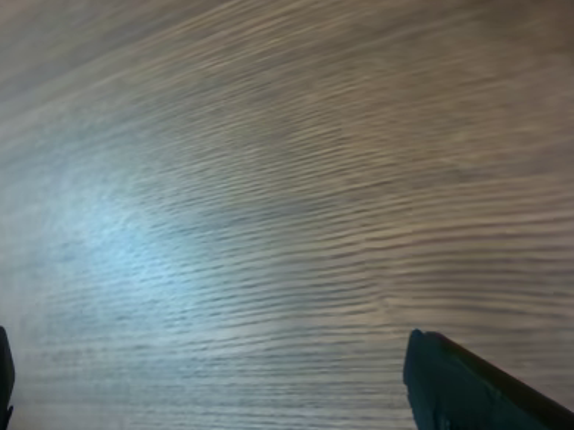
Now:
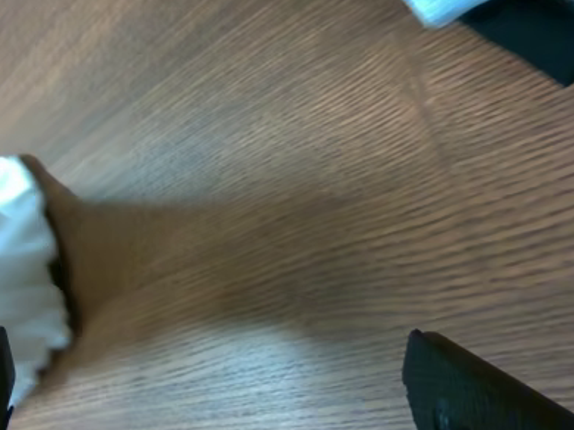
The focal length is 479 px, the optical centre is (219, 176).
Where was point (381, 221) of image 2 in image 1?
[519, 207]
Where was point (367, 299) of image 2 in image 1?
[484, 293]
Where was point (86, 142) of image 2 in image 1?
[115, 57]
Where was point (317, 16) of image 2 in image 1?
out of view
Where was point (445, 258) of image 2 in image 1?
out of view
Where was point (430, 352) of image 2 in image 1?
on the gripper
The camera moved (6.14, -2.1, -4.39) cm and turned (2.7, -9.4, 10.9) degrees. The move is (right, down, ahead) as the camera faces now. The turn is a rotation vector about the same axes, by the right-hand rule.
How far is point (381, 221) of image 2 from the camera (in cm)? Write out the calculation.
Same point in image 1: (519, 207)
Lens distortion: small
Corrected for the turn = (519, 207) rotated by (-2.7, 9.4, -10.9) degrees = (645, 162)
Disparity in x = 645 - 381 = 264 px
Pixels from centre = 645 - 219 = 426 px
Depth = (focal length * move right - pixels from centre * move ahead) / disparity = (479 * 6.14 - 426 * (-4.39)) / 264 = (2941.06 - (-1870.14)) / 264 = 4811.2 / 264 = 18.2 cm
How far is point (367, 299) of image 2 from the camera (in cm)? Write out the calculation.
Same point in image 1: (484, 293)
Lens distortion: small
Corrected for the turn = (484, 293) rotated by (-2.7, 9.4, -10.9) degrees = (625, 265)
Disparity in x = 625 - 367 = 258 px
Pixels from centre = 625 - 219 = 406 px
Depth = (focal length * move right - pixels from centre * move ahead) / disparity = (479 * 6.14 - 406 * (-4.39)) / 258 = (2941.06 - (-1782.34)) / 258 = 4723.4 / 258 = 18.3 cm
